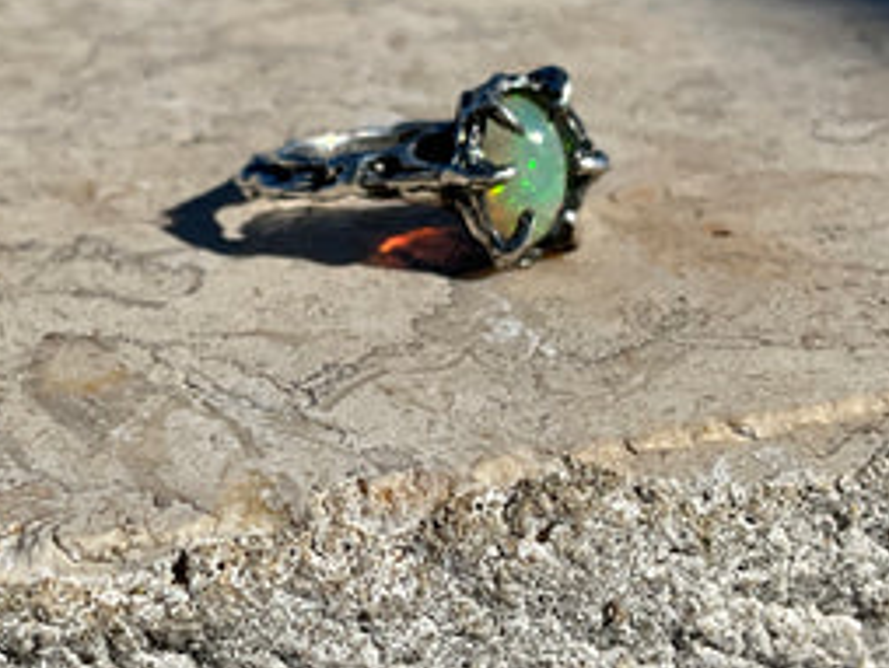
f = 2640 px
A string stretched from pixel 204,582 to the ring shank near 355,162 would measure 0.04 m.
The ring shank sits 0.18 m from the camera.
The distance from the ring near 460,166 to pixel 659,610 is 0.04 m.
The range from the camera to the ring near 460,166 is 0.18 m.
The camera sees pixel 397,452 at a depth of 0.16 m.
Pixel 659,610 has a depth from the camera of 0.15 m.
Along the camera's viewing axis, the green opal gemstone is 0.18 m out.
